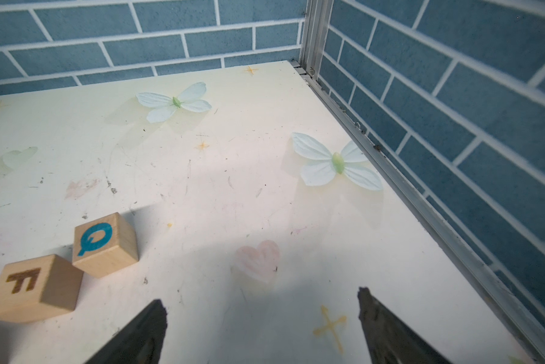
In which direction and by how much should the end effector translate sideways to align with the small light-wood cube near (35, 293)? -> 136 mm left
The small light-wood cube near (35, 293) — depth? -> around 124 mm
